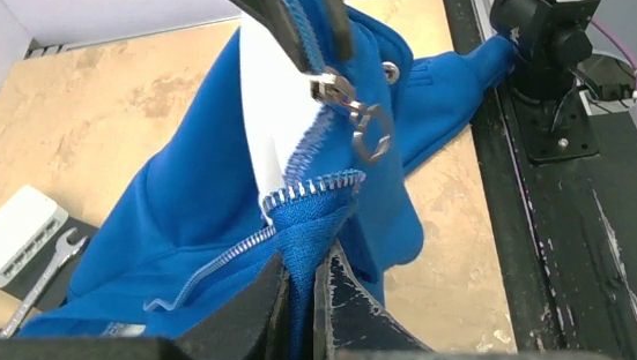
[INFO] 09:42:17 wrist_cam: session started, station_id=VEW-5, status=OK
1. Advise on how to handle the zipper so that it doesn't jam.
Keep loose fabric clear and pull gently
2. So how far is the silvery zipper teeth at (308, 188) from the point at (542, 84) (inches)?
18.1
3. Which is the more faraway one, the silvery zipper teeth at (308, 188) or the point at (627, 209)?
point at (627, 209)
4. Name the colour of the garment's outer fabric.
Bright blue
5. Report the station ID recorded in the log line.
The station ID in the log line is VEW-5.
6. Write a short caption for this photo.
Robot gripper handling a jacket zipper
